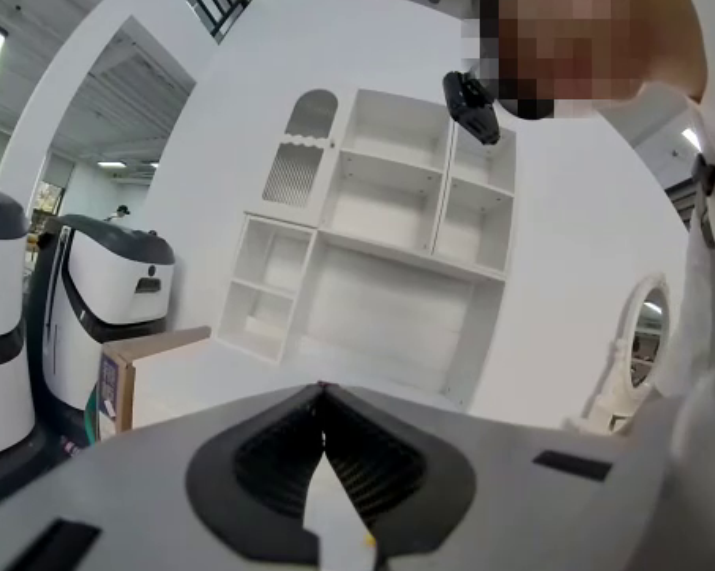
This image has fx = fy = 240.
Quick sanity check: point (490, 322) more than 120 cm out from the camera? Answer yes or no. no
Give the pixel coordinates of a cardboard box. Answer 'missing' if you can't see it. (125, 391)
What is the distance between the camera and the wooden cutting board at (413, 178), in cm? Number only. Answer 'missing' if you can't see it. missing
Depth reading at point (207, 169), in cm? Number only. 117.0
